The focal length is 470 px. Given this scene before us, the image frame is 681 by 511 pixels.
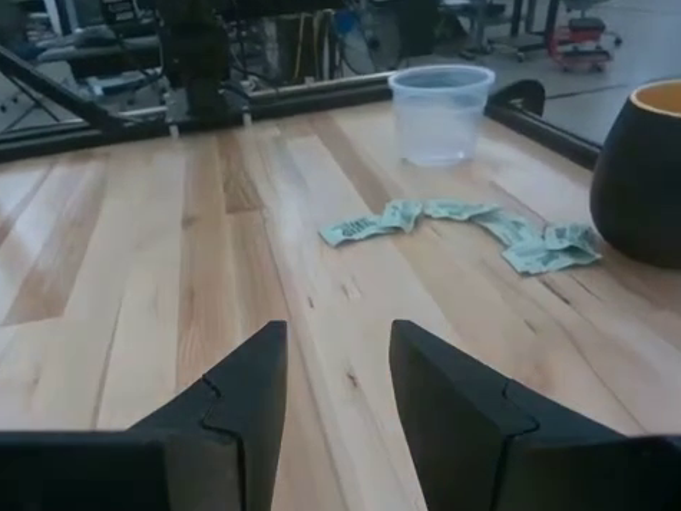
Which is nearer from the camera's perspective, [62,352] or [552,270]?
[62,352]

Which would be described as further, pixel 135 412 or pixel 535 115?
pixel 535 115

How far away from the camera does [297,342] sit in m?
0.295

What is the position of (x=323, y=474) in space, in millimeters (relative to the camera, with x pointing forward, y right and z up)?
(220, -9, -104)

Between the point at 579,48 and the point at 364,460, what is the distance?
4369 millimetres

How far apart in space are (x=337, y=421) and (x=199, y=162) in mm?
407

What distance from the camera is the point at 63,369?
28.0 centimetres

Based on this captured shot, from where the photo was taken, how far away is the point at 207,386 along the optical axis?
7.0 centimetres

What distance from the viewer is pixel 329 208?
441 mm

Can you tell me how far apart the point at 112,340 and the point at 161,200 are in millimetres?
215

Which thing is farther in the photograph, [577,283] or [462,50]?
[462,50]

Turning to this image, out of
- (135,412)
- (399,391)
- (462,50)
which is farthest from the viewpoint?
(462,50)

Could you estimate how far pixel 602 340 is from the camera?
287 mm

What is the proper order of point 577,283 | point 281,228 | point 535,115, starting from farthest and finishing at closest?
point 535,115 > point 281,228 > point 577,283

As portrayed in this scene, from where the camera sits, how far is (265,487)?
7.8 centimetres

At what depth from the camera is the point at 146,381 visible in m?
0.270

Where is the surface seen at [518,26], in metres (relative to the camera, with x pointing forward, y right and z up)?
(4.071, 1.484, 1.927)

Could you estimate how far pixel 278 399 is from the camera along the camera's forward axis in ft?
0.287

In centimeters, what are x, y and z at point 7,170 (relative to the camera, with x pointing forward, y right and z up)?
(58.6, -44.9, 11.6)

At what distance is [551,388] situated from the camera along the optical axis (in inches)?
10.19

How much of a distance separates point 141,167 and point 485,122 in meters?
0.441

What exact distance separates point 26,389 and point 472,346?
272 millimetres

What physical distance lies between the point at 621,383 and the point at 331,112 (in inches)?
21.47
